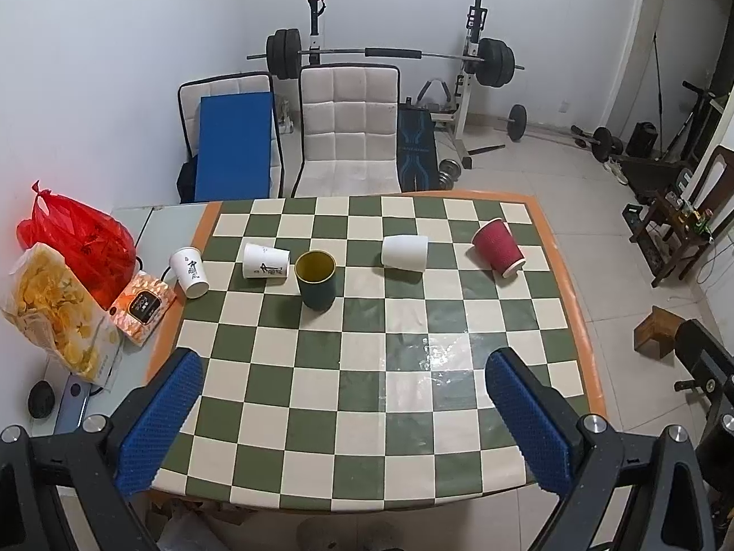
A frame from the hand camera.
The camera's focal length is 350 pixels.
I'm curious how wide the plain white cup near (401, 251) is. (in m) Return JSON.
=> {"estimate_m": 0.087}
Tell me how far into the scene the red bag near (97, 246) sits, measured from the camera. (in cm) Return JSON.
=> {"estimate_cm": 58.6}
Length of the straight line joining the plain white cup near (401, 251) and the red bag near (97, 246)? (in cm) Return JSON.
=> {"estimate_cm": 62.2}
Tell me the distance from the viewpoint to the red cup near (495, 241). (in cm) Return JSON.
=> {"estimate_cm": 65.5}
